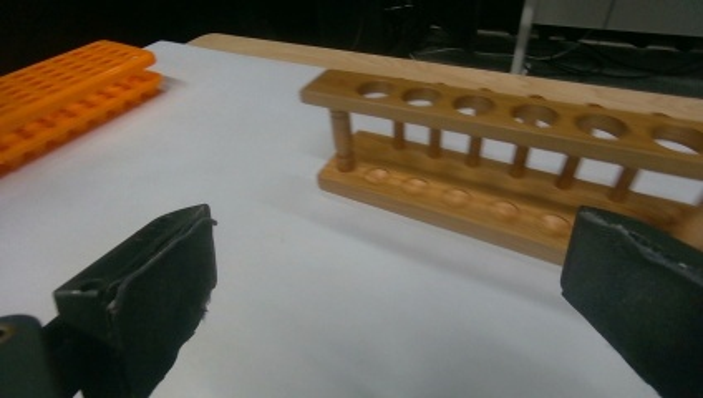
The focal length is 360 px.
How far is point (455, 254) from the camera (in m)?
0.227
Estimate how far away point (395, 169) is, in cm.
27.0
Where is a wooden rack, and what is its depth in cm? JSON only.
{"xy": [508, 203], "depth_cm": 23.5}
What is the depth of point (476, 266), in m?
0.220
